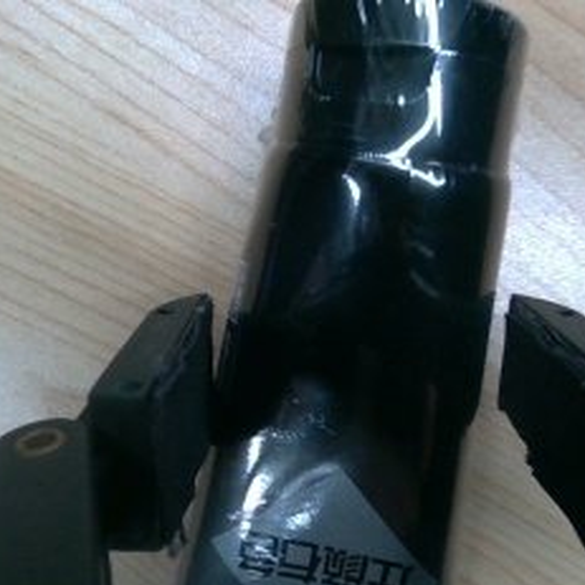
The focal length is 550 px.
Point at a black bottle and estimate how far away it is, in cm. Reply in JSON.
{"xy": [353, 348], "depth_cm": 7.2}
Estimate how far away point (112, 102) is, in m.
0.109
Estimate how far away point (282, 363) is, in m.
0.075
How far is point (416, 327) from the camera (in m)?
0.071
